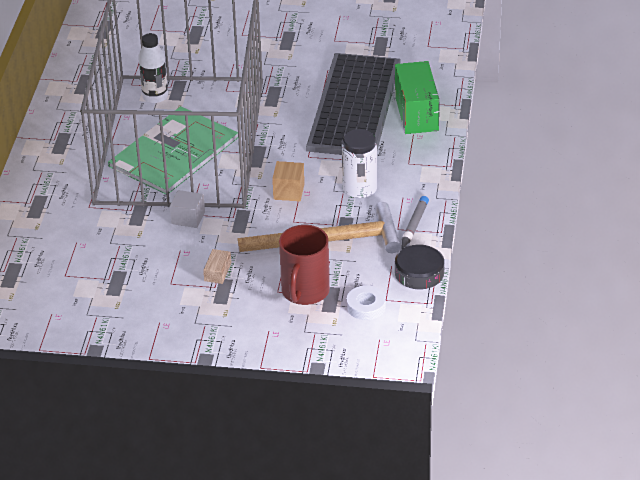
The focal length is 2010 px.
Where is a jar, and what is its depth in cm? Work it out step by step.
Location: (359, 163)
Edge pixels: (359, 129), (359, 197)
Size in the image = 197 - 129 = 68 px
Real size ≈ 12.4 cm
Distance from the camera = focal length * real size / size in the image = 2010 * 12.4 / 68 = 366.5 cm
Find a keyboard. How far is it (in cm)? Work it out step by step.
Location: (352, 100)
Edge pixels: (321, 96), (386, 113)
Size in the image = sqrt((386 - 321)^2 + (113 - 96)^2) = 67 px
Real size ≈ 13.1 cm
Distance from the camera = focal length * real size / size in the image = 2010 * 13.1 / 67 = 393.0 cm
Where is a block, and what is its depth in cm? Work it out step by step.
Location: (217, 266)
Edge pixels: (211, 281), (223, 251)
Size in the image = sqrt((223 - 211)^2 + (281 - 251)^2) = 32 px
Real size ≈ 5.8 cm
Distance from the camera = focal length * real size / size in the image = 2010 * 5.8 / 32 = 364.3 cm
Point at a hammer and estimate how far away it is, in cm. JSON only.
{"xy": [338, 233], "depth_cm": 351.8}
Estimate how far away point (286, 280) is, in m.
3.39
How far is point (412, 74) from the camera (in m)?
3.78
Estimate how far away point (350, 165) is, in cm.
357.1
